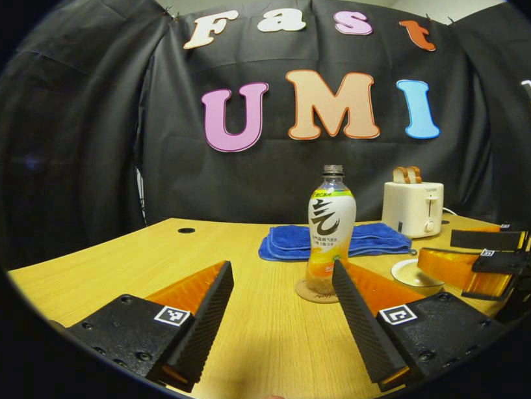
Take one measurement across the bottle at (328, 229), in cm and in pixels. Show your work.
Physical span ≈ 5.3 cm
Edge pixels: (309, 229), (352, 230)
Span in pixels = √((352 − 309)² + (230 − 229)²) = 43 px
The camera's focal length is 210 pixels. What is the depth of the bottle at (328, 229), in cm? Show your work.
Distance = focal length × physical span / span in pixels = 210 × 5.3 / 43 = 25.9 cm
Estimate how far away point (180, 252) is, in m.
0.39
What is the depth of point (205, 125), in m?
0.75
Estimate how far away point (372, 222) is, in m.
0.66
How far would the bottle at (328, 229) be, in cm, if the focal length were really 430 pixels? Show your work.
Distance = focal length × physical span / span in pixels = 430 × 5.3 / 43 = 53.0 cm
